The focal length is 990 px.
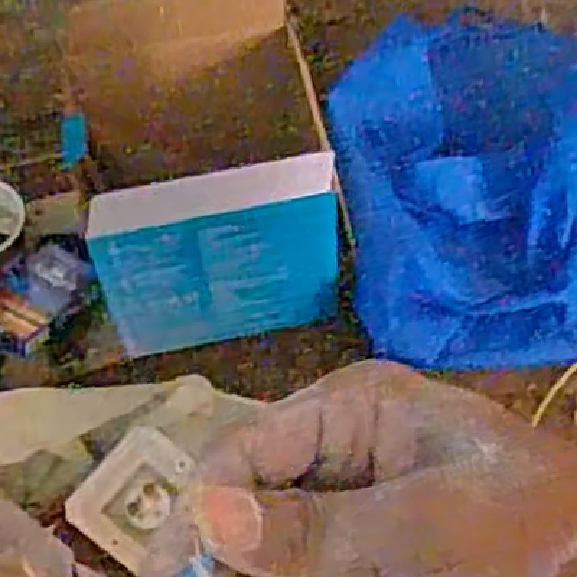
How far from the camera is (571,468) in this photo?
0.764m

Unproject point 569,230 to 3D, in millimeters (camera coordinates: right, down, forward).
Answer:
(227, -47, 793)

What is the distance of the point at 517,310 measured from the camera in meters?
0.795

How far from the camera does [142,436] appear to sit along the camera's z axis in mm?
706

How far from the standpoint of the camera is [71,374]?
753mm

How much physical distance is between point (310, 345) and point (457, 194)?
18.1cm

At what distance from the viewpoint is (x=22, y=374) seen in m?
0.741

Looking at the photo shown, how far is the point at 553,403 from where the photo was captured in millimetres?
787

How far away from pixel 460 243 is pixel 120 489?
0.335m

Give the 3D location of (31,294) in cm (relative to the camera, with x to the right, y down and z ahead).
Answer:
(-19.0, 0.6, 75.3)

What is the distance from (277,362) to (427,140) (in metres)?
0.224

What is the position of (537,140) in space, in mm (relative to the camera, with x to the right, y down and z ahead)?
(201, -119, 795)

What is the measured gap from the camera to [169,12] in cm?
92.3

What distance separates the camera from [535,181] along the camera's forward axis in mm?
796

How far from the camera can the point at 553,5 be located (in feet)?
3.342
